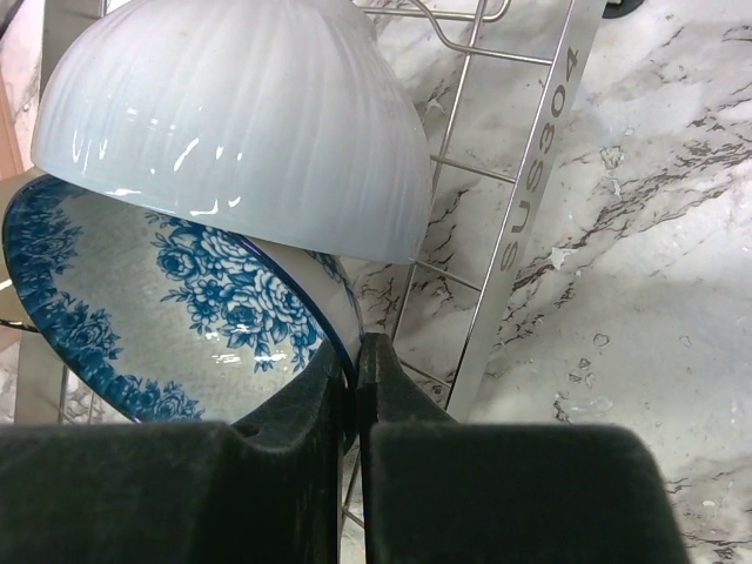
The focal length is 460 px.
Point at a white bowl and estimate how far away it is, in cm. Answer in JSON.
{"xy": [256, 118], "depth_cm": 9.9}
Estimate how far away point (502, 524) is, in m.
0.030
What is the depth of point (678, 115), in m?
0.166
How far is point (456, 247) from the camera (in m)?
0.215
